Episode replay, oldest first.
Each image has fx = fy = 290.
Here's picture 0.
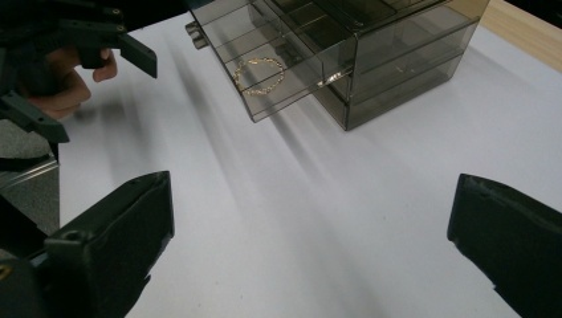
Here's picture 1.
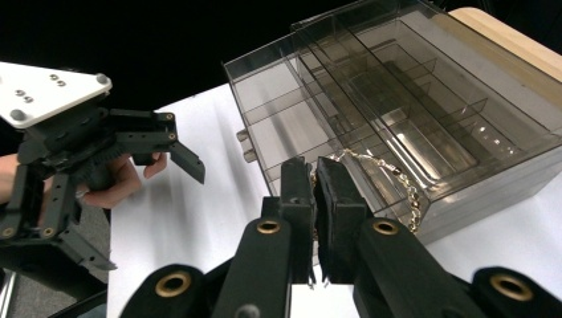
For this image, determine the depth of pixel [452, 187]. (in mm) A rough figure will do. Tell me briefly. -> I'd estimate 173 millimeters.
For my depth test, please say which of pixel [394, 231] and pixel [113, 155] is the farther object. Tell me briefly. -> Pixel [113, 155] is the more distant one.
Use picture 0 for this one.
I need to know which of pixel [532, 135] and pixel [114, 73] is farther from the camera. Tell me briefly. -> The more distant is pixel [114, 73].
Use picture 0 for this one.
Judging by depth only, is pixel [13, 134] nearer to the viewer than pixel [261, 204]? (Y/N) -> N
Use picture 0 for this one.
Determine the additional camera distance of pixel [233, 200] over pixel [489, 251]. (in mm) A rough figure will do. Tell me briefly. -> The gap is 184 millimeters.
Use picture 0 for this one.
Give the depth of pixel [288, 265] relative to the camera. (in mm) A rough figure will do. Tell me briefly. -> Estimated at 220 millimeters.
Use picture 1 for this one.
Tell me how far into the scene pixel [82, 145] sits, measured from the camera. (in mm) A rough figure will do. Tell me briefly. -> Roughly 231 millimeters from the viewpoint.
